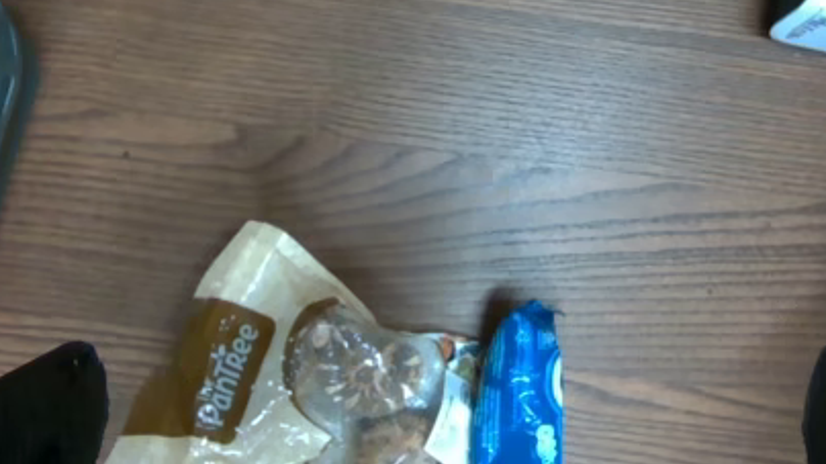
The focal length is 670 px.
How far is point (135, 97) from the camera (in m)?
0.392
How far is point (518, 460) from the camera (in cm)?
35.0
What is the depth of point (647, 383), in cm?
39.7
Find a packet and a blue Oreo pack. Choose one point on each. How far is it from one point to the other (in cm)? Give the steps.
Packet: at (301, 418), depth ≈ 34.9 cm
Blue Oreo pack: at (518, 407), depth ≈ 35.0 cm
Gap across the image ≈ 11.4 cm
Depth gap = 35.0 - 34.9 = 0.1 cm
Total distance = √(gap across the image² + depth gap²) = √(11.4² + 0.1²) = 11.4 cm
